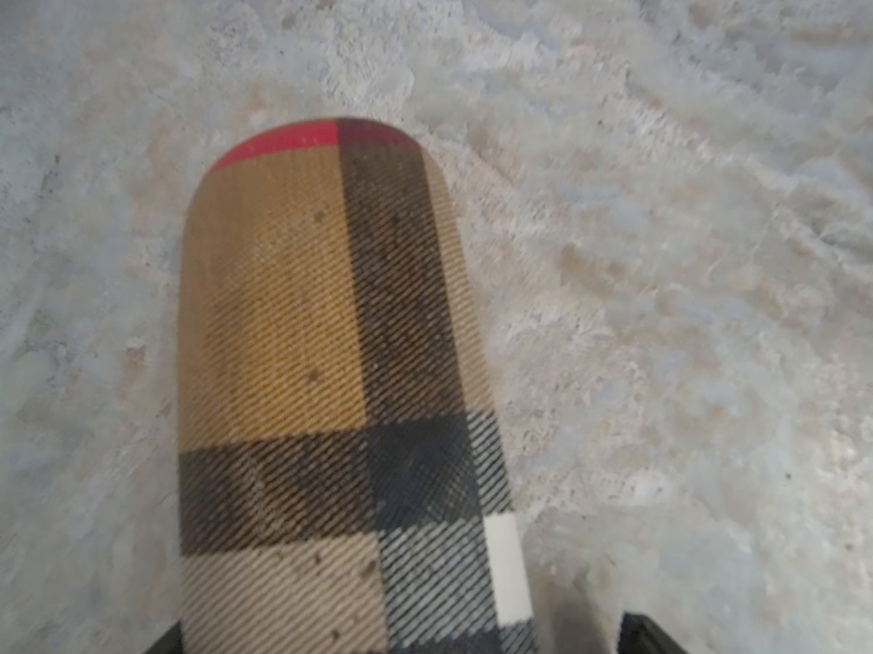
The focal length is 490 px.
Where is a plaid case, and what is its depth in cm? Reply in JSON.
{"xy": [357, 615], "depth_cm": 7.6}
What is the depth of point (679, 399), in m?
0.116
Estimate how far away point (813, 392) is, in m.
0.112
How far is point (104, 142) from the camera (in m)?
0.158
